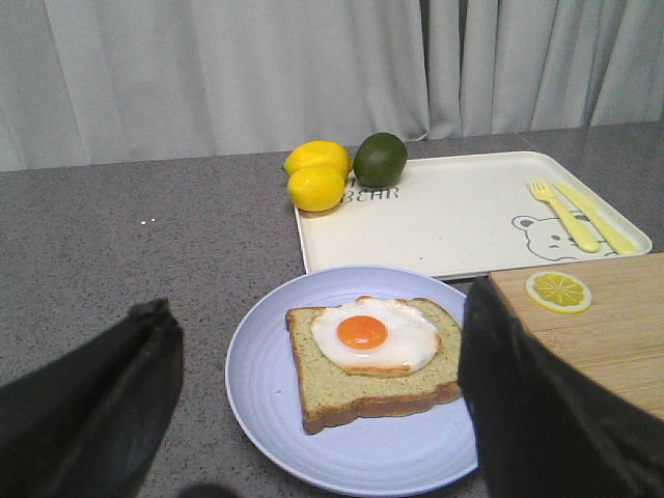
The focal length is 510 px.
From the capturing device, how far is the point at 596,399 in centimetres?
7.6

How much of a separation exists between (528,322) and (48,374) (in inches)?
16.97

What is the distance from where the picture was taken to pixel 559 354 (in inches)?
16.34

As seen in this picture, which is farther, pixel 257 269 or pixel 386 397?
pixel 257 269

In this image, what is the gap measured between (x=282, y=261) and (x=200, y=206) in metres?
0.168

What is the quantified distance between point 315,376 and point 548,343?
19.6 centimetres

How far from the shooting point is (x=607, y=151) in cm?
78.5

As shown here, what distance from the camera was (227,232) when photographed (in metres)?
0.604

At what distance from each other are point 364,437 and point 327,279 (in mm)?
156

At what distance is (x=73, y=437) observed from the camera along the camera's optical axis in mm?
72

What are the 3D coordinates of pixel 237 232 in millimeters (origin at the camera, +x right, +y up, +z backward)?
(-114, -8, -604)

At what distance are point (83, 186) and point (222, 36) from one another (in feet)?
0.921

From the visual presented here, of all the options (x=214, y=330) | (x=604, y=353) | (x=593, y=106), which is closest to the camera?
(x=604, y=353)

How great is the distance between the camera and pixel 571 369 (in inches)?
3.27

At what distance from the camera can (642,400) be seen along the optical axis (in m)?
0.376

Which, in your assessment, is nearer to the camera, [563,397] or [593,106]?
[563,397]

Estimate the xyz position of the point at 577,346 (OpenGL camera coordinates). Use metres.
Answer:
(0.201, -0.099, -0.422)

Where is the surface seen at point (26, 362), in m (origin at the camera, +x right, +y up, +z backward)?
(-0.261, -0.116, -0.437)

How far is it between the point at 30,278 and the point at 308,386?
1.117ft

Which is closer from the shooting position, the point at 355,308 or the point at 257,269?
the point at 355,308

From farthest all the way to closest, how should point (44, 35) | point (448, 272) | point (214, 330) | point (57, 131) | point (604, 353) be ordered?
1. point (57, 131)
2. point (44, 35)
3. point (448, 272)
4. point (214, 330)
5. point (604, 353)

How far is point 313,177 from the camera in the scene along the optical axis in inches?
23.70

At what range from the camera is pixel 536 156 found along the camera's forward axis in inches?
29.20
